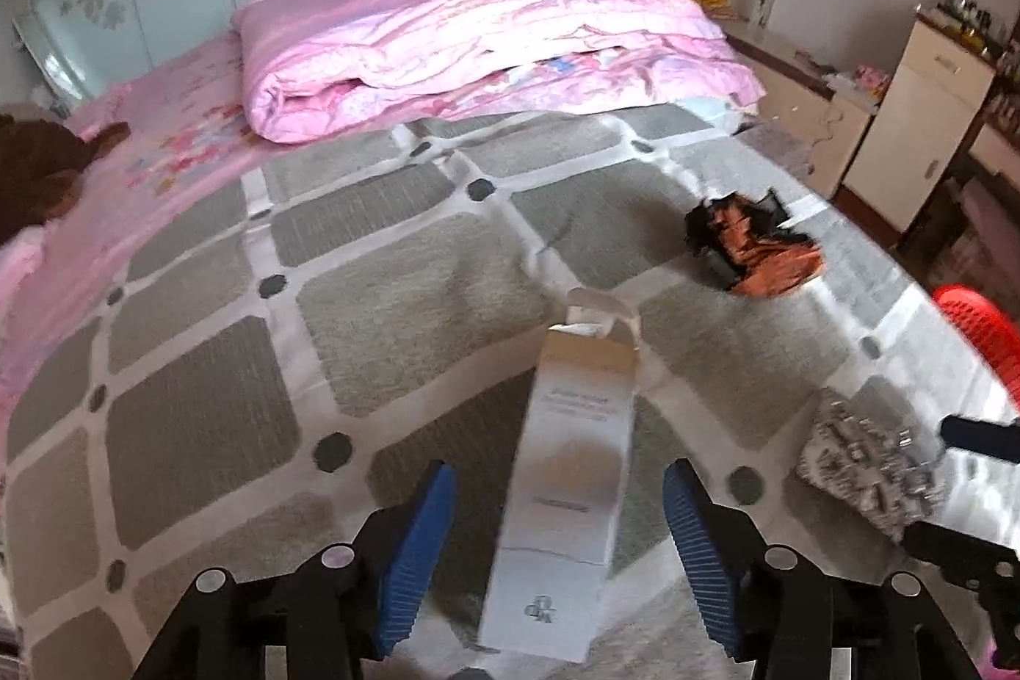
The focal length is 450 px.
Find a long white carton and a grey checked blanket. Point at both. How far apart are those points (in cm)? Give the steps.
Long white carton: at (568, 496), depth ≈ 12.7 cm
Grey checked blanket: at (205, 459), depth ≈ 14.5 cm
Offset across the image ≈ 15.1 cm
Depth offset = 14.5 - 12.7 = 1.8 cm
Distance = √(offset across the image² + depth offset²) = √(15.1² + 1.8²) = 15.2 cm
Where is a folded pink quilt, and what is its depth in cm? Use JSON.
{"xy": [469, 40], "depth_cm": 58.2}
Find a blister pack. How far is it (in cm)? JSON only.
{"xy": [869, 463], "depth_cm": 17.2}
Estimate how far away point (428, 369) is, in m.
0.179
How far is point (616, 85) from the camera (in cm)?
65.1
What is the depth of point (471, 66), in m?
0.599
